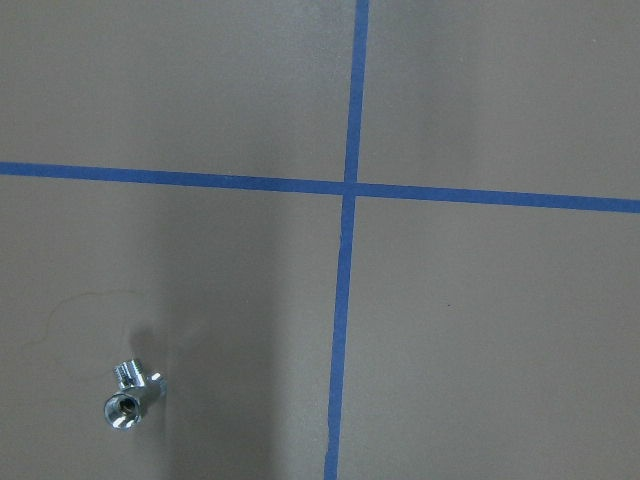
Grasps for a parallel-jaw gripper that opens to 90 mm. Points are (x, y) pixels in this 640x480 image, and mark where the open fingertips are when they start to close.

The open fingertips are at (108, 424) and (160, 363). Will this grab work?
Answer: Yes

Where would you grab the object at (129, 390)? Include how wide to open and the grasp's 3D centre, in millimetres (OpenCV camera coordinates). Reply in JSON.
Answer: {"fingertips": [[117, 352], [148, 423]], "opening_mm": 56, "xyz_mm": [-136, 109, 334]}

